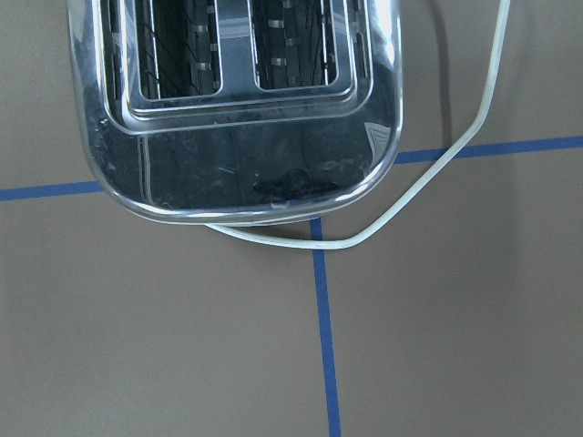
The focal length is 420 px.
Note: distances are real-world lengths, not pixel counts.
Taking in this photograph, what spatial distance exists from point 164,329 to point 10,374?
14.4 centimetres

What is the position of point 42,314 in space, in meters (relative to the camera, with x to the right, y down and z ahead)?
(-0.222, 0.084, 0.376)

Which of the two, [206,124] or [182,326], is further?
[182,326]

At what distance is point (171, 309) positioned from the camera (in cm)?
37.4

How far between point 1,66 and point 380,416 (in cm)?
46.3

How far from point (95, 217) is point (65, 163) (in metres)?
0.056

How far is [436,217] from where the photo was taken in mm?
374

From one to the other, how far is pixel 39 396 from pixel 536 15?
0.559 m

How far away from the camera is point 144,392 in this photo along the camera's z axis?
373 millimetres

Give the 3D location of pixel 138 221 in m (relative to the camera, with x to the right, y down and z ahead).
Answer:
(-0.137, 0.001, 0.377)

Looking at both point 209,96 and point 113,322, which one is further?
point 113,322

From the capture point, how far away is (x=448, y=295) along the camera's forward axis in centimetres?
37.2

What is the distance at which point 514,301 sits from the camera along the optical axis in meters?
0.371

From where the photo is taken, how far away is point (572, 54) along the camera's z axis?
1.234 ft

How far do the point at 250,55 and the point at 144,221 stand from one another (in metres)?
0.227

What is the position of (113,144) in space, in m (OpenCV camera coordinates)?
(-0.082, -0.035, 0.194)

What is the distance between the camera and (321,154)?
19.2cm

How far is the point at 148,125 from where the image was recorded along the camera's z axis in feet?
0.637

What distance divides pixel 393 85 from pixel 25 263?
13.88 inches

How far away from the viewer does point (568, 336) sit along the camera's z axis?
36.9 cm

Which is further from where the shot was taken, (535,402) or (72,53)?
(535,402)
